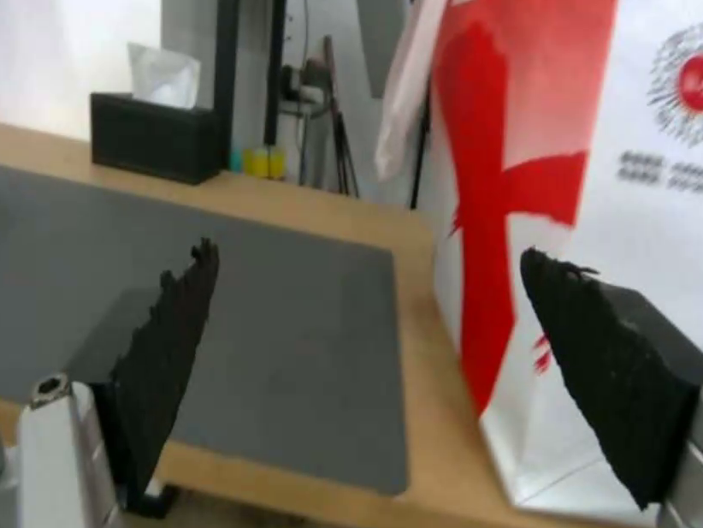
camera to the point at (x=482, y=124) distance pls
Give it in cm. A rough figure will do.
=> 27 cm.
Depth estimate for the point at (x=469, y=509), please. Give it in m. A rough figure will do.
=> 0.26 m.
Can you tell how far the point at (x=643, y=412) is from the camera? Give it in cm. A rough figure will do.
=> 9 cm.
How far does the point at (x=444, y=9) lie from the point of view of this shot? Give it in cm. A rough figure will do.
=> 28 cm.
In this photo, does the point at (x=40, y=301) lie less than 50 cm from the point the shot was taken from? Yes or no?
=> Yes.
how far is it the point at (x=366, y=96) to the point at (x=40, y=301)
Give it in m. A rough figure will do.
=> 2.78 m.
